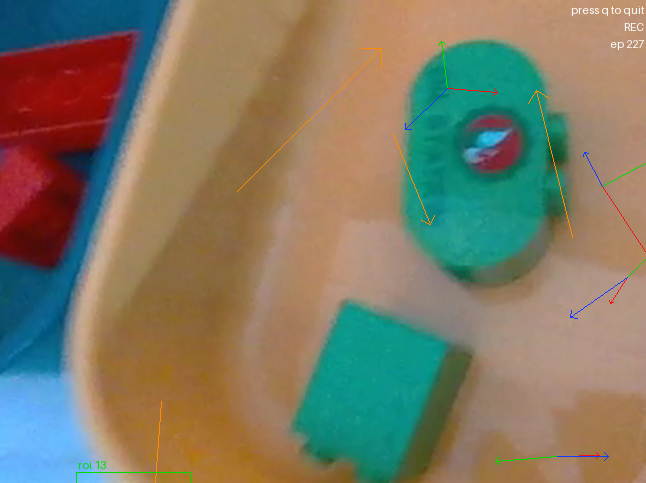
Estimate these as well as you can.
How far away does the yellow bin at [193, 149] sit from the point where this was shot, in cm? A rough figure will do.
About 23 cm
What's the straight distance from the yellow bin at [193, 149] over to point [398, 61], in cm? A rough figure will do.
About 8 cm
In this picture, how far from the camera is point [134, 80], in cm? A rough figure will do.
About 22 cm
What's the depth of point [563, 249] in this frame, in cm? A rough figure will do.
About 23 cm
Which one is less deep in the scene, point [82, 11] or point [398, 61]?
Point [398, 61]
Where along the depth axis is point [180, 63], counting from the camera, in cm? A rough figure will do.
About 22 cm
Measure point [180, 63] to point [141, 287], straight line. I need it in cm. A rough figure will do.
About 6 cm
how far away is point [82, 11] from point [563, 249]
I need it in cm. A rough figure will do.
About 20 cm
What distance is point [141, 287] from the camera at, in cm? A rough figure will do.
About 22 cm
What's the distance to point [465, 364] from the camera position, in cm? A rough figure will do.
About 23 cm
